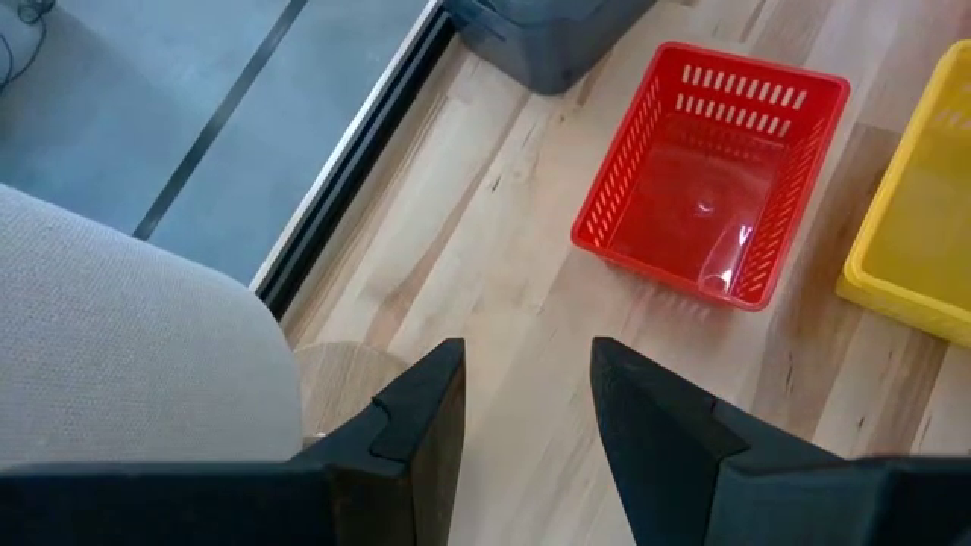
Relative to my fingers, the red basket seen at [692, 210] is on my right.
The approach-axis offset between the TCP and the red basket seen at [692, 210] is two hundred thirty-five millimetres.
From the lens, the yellow basket seen at [908, 263] is about two hundred ninety-two millimetres away.
